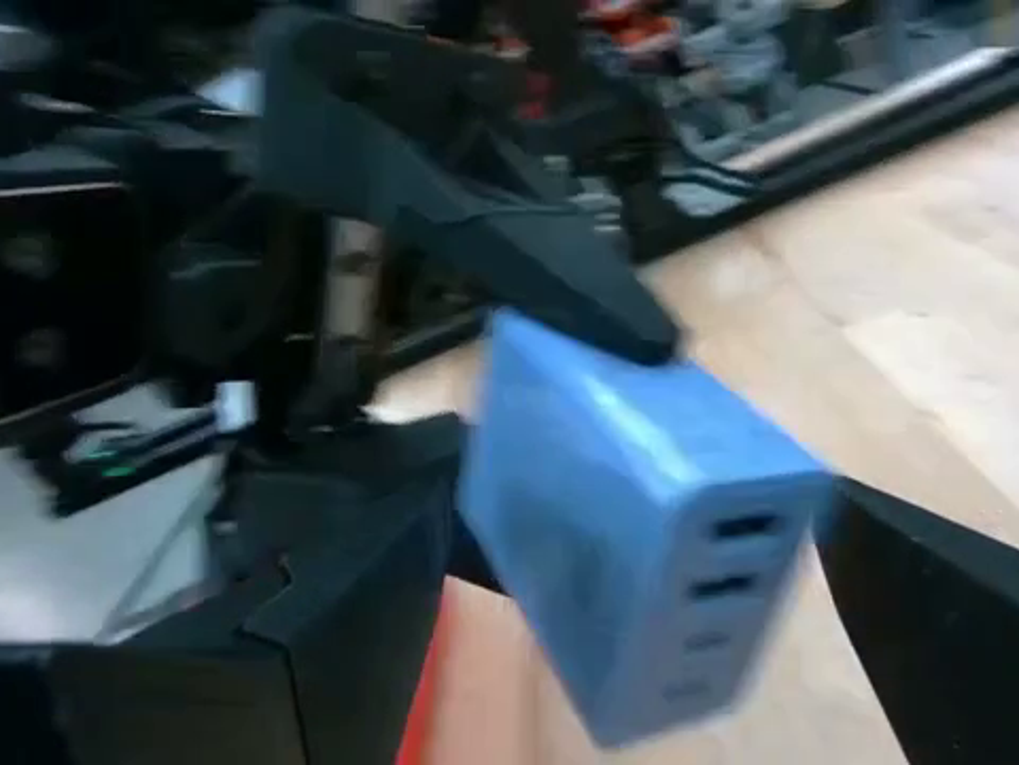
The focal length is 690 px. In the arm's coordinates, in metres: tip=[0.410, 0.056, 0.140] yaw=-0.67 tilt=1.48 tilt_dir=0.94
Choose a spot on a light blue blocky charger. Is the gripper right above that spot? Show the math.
Light blue blocky charger: at (637, 557)
Spot straight below the gripper: (630, 503)
Offset right in the picture: about 0.003 m
Offset up in the picture: about -0.025 m
Picture right, in the arm's axes = (cos(yaw), sin(yaw)) = (cos(-0.67), sin(-0.67)) = (0.784, -0.621)
Picture up, in the arm's axes = (-sin(yaw), cos(yaw)) = (0.621, 0.784)
Move = offset right * picture right + offset up * picture up = 0.003 * (0.784, -0.621) + (-0.025) * (0.621, 0.784) = (-0.013, -0.021) m
New position = tip + move = (0.410, 0.056) + (-0.013, -0.021) = (0.397, 0.035) m
Distance to move = sqrt((-0.013)^2 + (-0.021)^2) = 0.025 m
Lined up (within 0.02 m)? 0.025 >= 0.02, so no
